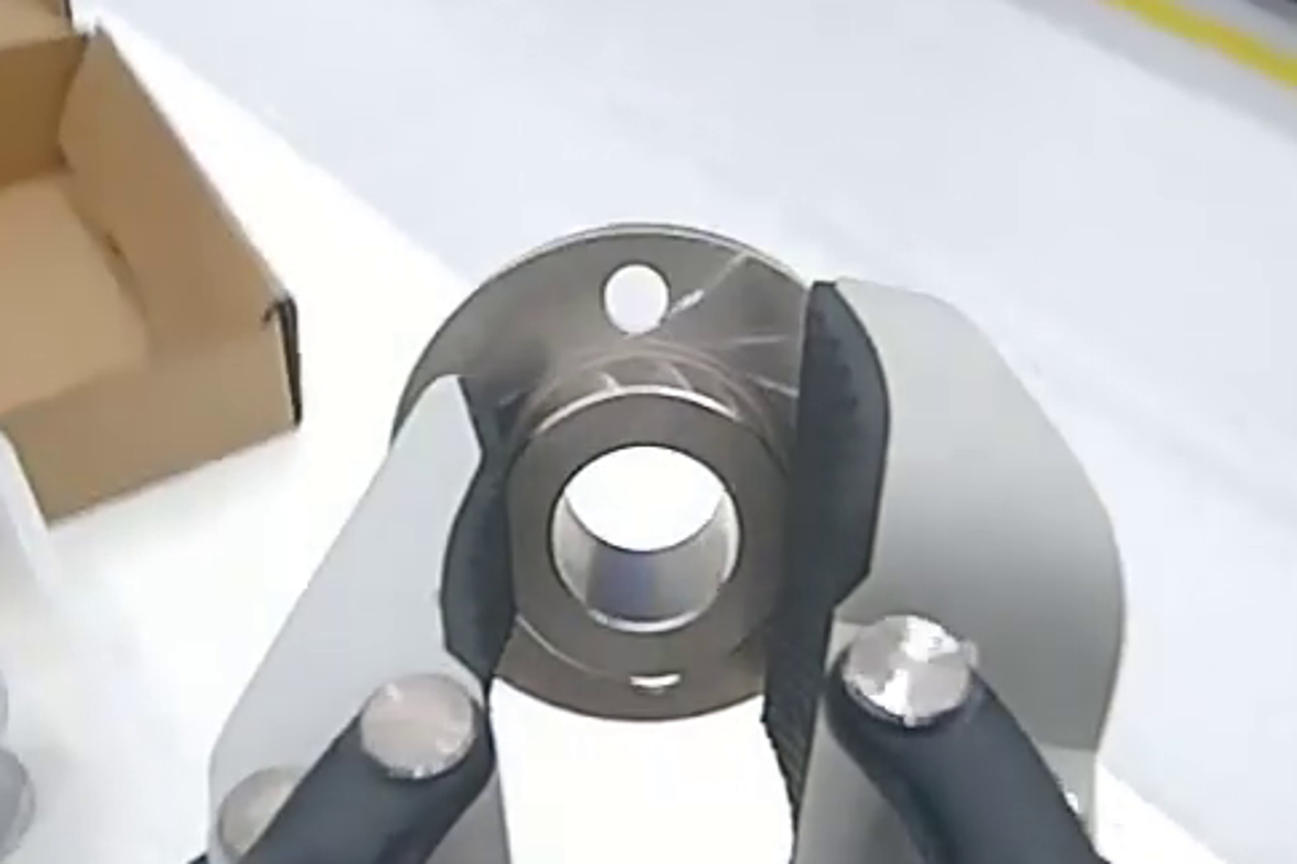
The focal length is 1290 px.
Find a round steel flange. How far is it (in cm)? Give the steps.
Location: (635, 335)
Edges: (569, 709), (614, 230)
Size in pixels = sqrt((614 - 569)^2 + (709 - 230)^2) = 481 px
Real size: about 4.9 cm
Distance from the camera = focal length * real size / size in pixels = 1290 * 4.9 / 481 = 13.1 cm
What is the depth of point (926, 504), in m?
0.098
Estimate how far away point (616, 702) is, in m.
0.132
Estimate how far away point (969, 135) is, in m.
1.514
